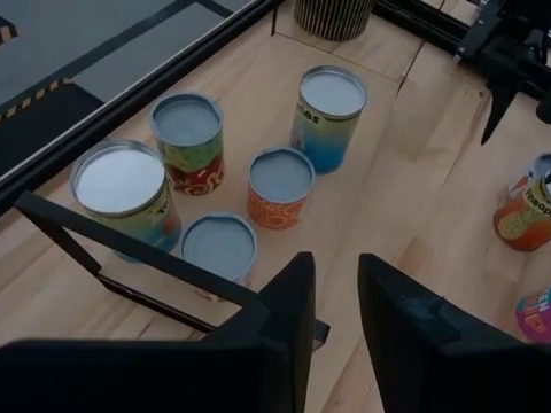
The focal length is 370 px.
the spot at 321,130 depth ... 36.7 centimetres
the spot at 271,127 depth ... 50.9 centimetres
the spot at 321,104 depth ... 34.8 centimetres
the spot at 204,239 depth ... 32.3 centimetres
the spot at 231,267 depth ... 31.3 centimetres
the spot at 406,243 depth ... 44.5 centimetres
